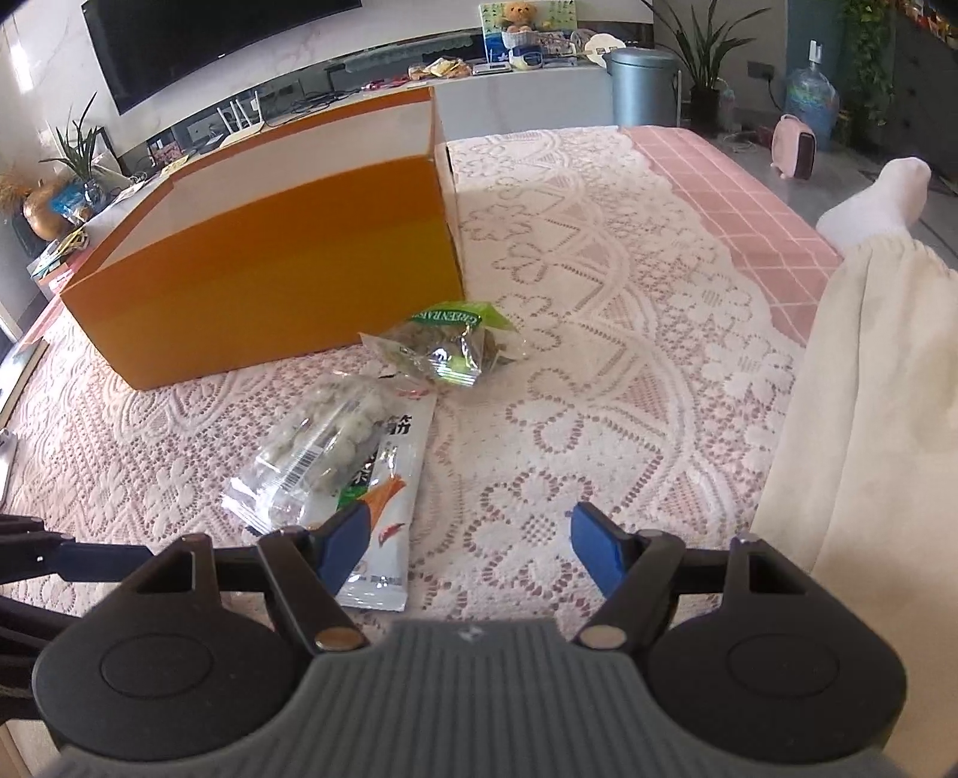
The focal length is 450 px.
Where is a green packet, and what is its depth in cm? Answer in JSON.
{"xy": [450, 342], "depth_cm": 21.1}
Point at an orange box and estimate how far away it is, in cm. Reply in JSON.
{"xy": [314, 233], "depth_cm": 21.9}
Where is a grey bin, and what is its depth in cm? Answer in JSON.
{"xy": [646, 82], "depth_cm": 113.4}
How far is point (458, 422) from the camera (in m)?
0.23
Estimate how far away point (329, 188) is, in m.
0.20
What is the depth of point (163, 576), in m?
0.07
